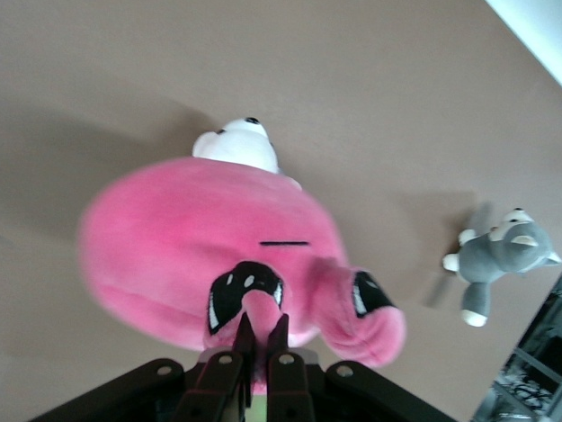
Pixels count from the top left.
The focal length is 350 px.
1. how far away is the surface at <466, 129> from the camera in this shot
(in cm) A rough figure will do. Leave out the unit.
72
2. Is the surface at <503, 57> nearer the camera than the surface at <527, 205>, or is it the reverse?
surface at <503, 57>
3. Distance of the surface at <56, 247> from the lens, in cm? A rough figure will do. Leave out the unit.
49
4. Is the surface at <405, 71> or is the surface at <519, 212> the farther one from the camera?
surface at <519, 212>
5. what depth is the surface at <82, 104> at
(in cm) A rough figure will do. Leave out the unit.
45
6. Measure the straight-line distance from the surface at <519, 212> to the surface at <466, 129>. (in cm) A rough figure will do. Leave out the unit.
23
